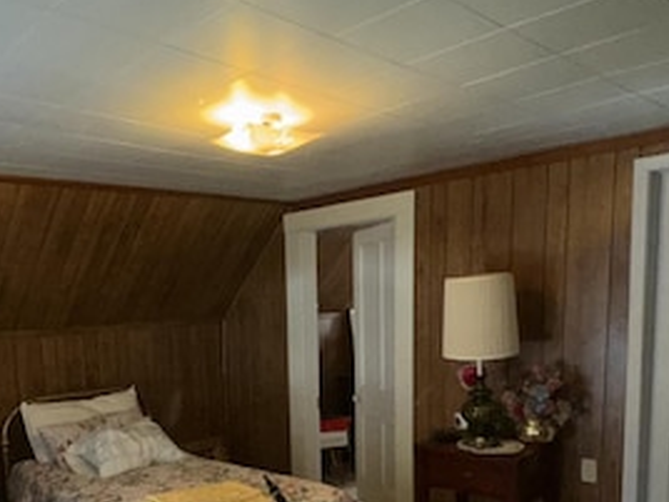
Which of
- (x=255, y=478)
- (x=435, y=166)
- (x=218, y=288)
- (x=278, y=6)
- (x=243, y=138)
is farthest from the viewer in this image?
(x=218, y=288)

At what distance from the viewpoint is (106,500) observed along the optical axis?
270 cm

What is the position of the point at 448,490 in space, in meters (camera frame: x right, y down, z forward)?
(0.60, 1.29, 3.37)

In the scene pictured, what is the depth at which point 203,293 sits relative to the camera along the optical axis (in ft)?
14.9

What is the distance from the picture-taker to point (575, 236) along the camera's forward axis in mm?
3350

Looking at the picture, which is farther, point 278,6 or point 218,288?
point 218,288

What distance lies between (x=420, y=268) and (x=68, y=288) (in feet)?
6.78

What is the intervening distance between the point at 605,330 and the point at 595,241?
1.39ft

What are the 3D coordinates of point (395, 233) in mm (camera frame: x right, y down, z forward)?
(326, -61, 3940)

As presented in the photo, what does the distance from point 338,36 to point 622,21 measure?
0.75m

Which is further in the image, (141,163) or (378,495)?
(378,495)

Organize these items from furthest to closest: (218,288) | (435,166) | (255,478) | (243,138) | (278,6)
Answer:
(218,288) > (435,166) > (255,478) > (243,138) > (278,6)

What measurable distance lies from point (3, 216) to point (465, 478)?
2.64 m

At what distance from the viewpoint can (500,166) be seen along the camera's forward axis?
3.56m

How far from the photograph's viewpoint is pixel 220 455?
456cm

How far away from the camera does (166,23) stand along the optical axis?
1.73m

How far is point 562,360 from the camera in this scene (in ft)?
10.9

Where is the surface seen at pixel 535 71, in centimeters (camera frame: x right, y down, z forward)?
(61, -53, 234)

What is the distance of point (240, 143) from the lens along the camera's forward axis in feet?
8.19

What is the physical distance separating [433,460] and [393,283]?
4.02 ft

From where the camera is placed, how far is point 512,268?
351 centimetres

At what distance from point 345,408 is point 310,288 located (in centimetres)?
192

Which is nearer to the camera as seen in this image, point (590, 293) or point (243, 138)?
point (243, 138)
